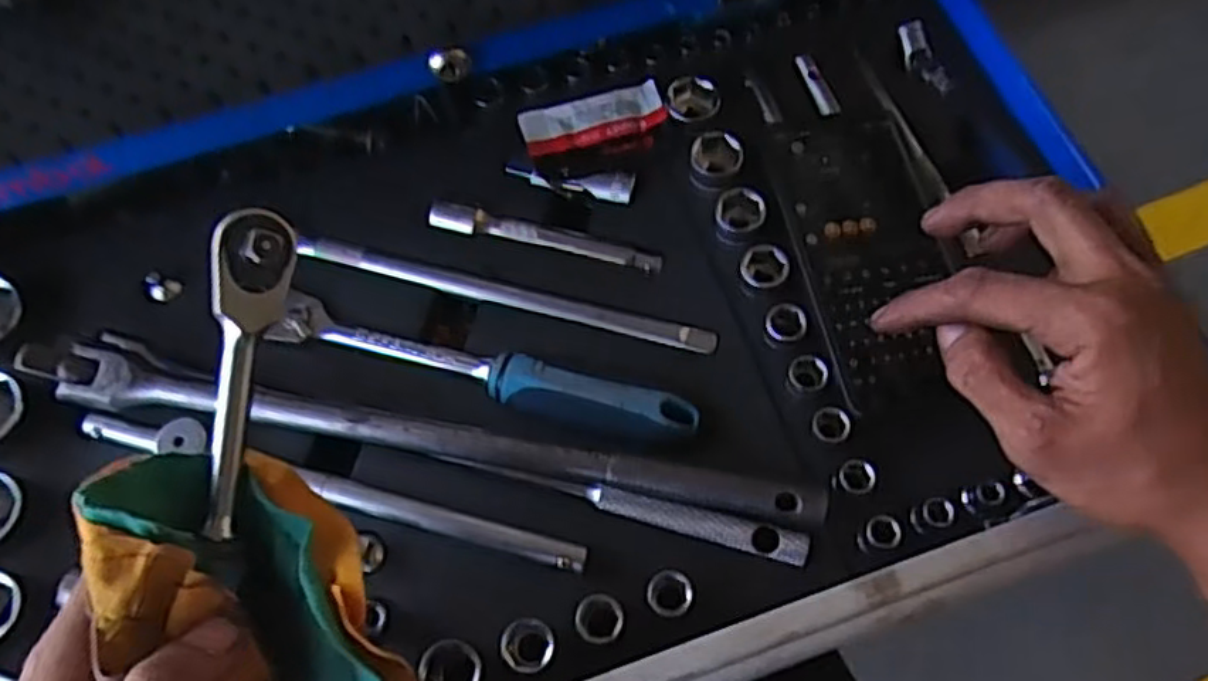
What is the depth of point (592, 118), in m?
0.481
